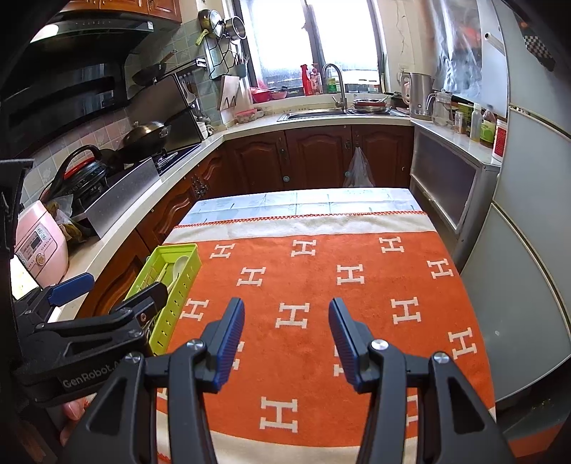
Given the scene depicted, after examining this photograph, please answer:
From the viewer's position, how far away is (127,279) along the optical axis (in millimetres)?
489

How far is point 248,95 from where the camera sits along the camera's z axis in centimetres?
134.6

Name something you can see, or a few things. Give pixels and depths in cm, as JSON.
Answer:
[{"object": "cloth", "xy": [321, 286], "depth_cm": 35.2}, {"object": "tray", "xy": [178, 286], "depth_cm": 34.7}]

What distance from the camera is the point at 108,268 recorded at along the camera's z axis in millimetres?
417

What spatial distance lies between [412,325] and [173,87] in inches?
51.11

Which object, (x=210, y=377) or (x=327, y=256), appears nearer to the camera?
(x=210, y=377)

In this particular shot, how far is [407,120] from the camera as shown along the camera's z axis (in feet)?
3.019

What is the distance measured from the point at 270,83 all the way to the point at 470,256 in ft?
5.828

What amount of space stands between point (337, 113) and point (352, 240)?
110.7 centimetres

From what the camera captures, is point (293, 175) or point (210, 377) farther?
point (293, 175)

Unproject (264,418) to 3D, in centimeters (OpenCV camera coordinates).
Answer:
(-2.7, 21.1, 20.4)

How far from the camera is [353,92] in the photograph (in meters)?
1.323

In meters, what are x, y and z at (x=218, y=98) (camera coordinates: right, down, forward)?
(-0.420, -0.916, 1.082)

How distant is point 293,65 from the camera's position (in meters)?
1.285

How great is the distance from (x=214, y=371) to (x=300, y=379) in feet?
0.712

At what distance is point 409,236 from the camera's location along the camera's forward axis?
1.322ft

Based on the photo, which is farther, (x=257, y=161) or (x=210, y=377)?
(x=257, y=161)

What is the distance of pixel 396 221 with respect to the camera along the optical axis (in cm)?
44.5
